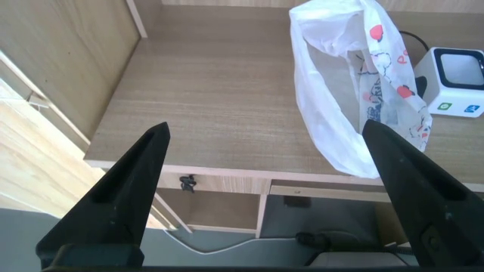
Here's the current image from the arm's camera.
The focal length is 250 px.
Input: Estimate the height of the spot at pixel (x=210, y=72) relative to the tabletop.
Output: Approximately 0.0 centimetres
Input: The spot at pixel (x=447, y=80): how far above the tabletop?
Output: Approximately 6.0 centimetres
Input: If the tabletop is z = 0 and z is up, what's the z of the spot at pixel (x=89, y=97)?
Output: Approximately 2.9 centimetres
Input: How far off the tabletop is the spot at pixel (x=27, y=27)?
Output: Approximately 17.2 centimetres
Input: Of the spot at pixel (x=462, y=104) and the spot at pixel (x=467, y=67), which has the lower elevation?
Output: The spot at pixel (x=462, y=104)
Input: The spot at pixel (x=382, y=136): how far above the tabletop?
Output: Approximately 26.8 centimetres
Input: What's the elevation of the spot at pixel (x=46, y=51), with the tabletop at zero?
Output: Approximately 13.5 centimetres
